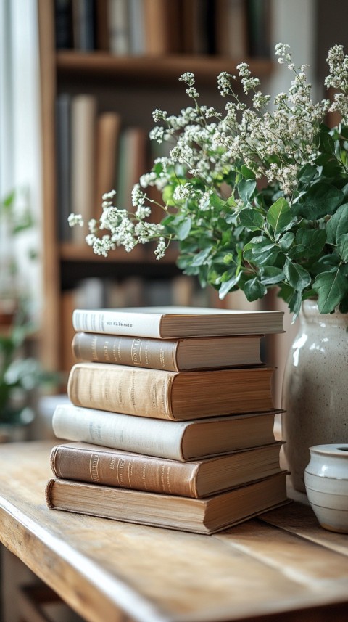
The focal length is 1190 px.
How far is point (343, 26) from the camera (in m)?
2.88
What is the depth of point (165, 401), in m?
1.23
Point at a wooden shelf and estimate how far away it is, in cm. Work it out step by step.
Location: (154, 66)
Edges: (58, 64), (271, 68)
Size in pixels = √((271 - 58)² + (68 - 64)²) = 213 px
True size ≈ 47.3 cm
Distance = focal length · true size / size in pixels = 1190 · 47.3 / 213 = 264.3 cm
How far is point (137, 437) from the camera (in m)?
1.26
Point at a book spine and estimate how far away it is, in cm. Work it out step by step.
Location: (125, 471)
Edges: (51, 459), (194, 481)
Size in pixels = √((194 - 51)² + (481 - 459)²) = 145 px
True size ≈ 15.3 cm
Distance = focal length · true size / size in pixels = 1190 · 15.3 / 145 = 125.6 cm
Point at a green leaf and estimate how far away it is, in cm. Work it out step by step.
Location: (320, 201)
Edges: (300, 214), (339, 189)
Size in pixels = √((339 - 300)² + (214 - 189)²) = 46 px
True size ≈ 4.9 cm
Distance = focal length · true size / size in pixels = 1190 · 4.9 / 46 = 126.8 cm
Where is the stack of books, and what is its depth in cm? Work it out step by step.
Location: (168, 418)
Edges: (64, 509), (281, 320)
Size in pixels = √((281 - 64)² + (509 - 320)²) = 288 px
True size ≈ 30.7 cm
Distance = focal length · true size / size in pixels = 1190 · 30.7 / 288 = 126.9 cm
